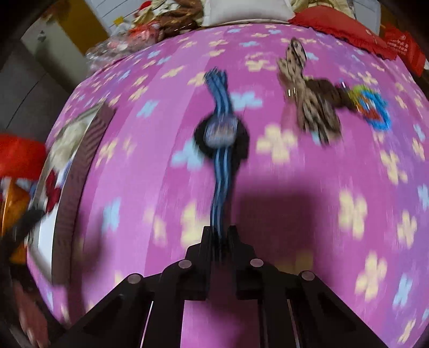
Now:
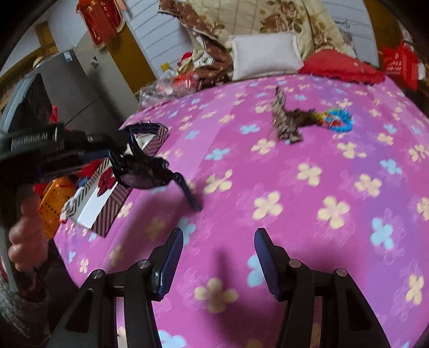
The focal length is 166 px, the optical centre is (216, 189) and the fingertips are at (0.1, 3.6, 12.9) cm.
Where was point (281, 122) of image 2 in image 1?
[303, 99]
